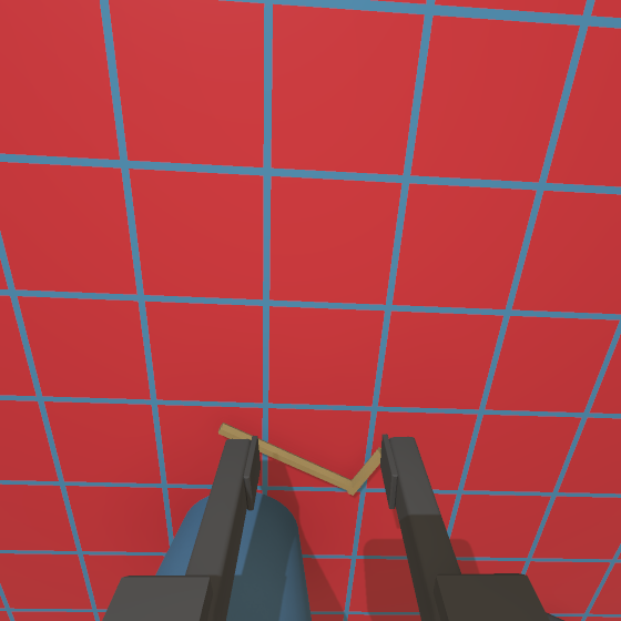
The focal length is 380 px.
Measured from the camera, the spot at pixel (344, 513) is 0.164 m away.
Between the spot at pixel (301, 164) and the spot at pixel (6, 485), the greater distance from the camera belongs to the spot at pixel (6, 485).
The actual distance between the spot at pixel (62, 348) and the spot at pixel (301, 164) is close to 0.103 m.
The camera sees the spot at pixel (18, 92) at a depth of 0.103 m.
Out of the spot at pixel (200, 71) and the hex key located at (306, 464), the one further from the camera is the hex key located at (306, 464).
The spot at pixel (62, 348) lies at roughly 0.132 m from the camera.
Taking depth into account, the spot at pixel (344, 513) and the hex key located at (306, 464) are 0.036 m apart.
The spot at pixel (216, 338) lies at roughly 0.131 m from the camera.
